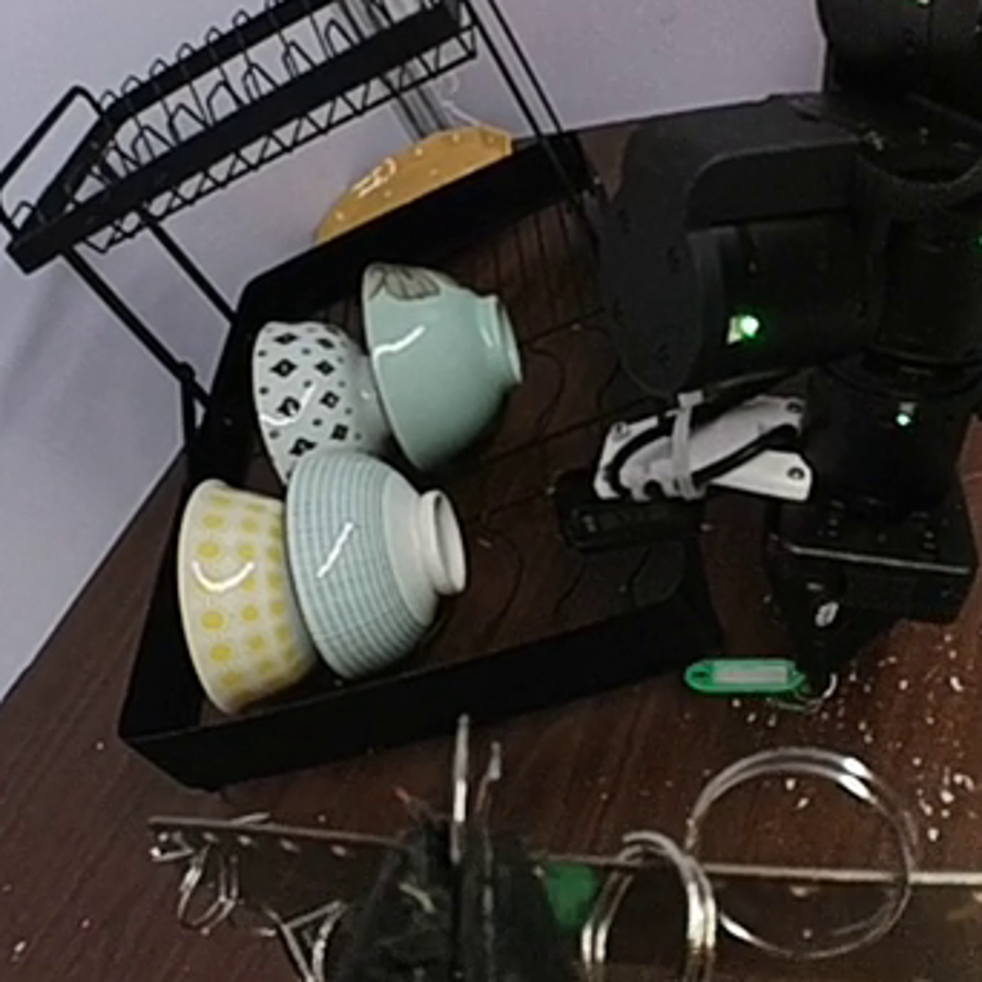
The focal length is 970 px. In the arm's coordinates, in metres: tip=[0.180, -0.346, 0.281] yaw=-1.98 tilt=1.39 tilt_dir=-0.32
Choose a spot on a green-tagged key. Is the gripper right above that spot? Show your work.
Green-tagged key: at (753, 676)
Going straight down, the gripper lands: below the picture
Gap right in the picture ≈ 0.003 m
Gap up in the picture ≈ 0.182 m
Picture right, in the arm's axes = (cos(yaw), sin(yaw)) = (cos(-1.98), sin(-1.98)) = (-0.398, -0.917)
Picture up, in the arm's axes = (-sin(yaw), cos(yaw)) = (0.917, -0.398)
Move = gap right × picture right + gap up × picture up = 0.003 × (-0.398, -0.917) + 0.182 × (0.917, -0.398) = (0.166, -0.075) m
New position = tip + move = (0.180, -0.346) + (0.166, -0.075) = (0.346, -0.421) m
Distance to move = √(0.166² + (-0.075)²) = 0.182 m
Lined up (within 0.02 m)? 0.182 ≥ 0.02, so no
